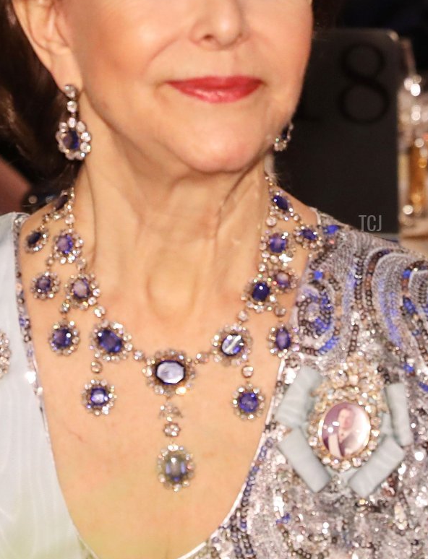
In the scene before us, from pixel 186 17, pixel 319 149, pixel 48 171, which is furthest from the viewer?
pixel 319 149

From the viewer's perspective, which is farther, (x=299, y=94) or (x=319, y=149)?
(x=319, y=149)

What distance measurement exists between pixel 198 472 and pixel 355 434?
0.17 metres

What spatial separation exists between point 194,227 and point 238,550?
348 mm

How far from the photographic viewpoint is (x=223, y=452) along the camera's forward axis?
1.89 m

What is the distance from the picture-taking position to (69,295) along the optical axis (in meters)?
1.96

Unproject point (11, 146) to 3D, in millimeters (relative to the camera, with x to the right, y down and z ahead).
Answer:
(-246, -162, 2179)

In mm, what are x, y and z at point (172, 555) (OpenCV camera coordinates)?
(-42, 280, 1835)

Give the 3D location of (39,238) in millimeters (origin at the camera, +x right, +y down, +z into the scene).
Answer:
(-197, -46, 2017)

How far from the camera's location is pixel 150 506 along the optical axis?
1.87 m

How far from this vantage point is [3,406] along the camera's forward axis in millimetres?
1888

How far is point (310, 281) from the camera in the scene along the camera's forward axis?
195 centimetres

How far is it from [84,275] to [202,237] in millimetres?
139

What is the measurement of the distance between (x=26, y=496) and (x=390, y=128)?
1.05 metres

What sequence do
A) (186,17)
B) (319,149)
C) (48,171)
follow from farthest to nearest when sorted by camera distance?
(319,149) > (48,171) > (186,17)

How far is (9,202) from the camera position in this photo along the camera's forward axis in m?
3.56

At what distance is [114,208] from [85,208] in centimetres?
6

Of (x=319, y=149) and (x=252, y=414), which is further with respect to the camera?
(x=319, y=149)

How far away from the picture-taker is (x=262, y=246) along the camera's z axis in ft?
6.47

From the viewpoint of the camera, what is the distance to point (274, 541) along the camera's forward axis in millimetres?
1829

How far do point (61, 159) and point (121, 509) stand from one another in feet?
1.48

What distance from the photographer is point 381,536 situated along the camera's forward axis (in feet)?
6.00

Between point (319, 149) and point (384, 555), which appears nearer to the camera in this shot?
point (384, 555)
